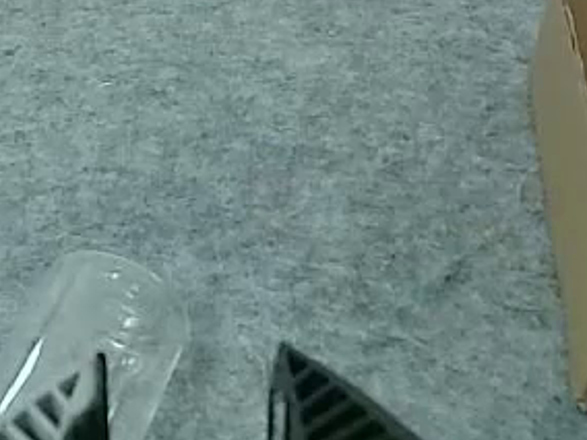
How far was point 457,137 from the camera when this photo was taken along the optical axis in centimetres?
33.8

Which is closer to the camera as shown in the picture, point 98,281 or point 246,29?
point 98,281

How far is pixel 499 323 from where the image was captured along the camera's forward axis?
27.8 centimetres

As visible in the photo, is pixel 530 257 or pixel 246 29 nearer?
pixel 530 257

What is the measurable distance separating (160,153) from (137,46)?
6.7 cm

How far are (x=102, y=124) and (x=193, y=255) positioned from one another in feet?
0.244

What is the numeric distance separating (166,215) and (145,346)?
5.3 centimetres

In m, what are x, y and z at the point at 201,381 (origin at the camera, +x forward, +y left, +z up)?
(0.260, 0.026, -0.045)

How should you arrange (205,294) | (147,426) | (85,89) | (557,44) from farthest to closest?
(85,89) > (557,44) > (205,294) > (147,426)

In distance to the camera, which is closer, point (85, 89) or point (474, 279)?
point (474, 279)

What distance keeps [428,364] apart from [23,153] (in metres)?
0.160

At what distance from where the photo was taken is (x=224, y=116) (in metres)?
0.342

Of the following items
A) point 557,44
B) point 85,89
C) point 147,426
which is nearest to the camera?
point 147,426

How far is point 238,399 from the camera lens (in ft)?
0.841

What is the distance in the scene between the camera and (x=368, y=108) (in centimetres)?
34.9

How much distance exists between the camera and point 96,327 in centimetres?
27.1

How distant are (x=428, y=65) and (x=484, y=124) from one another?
3.9cm

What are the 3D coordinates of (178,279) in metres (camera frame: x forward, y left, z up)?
(0.286, 0.035, -0.019)

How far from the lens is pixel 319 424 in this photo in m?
0.114

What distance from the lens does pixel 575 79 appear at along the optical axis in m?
0.288

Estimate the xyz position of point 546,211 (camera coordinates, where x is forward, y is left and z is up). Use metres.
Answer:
(0.309, -0.081, 0.003)

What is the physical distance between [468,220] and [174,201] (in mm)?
96

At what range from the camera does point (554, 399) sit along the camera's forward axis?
261mm
